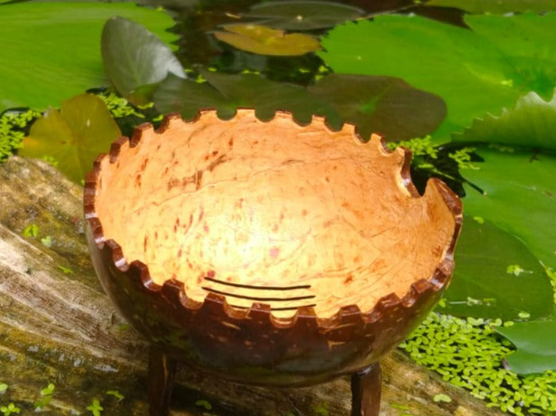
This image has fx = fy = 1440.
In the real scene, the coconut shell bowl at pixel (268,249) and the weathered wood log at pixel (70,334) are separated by 7.8 cm, point to point.
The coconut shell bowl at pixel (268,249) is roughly 12.6 cm across.
